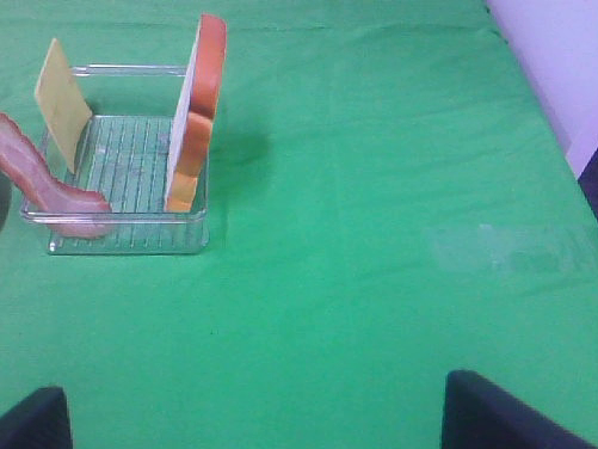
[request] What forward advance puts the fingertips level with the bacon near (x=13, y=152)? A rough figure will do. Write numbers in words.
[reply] Thirteen inches
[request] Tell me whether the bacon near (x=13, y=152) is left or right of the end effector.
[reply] Left
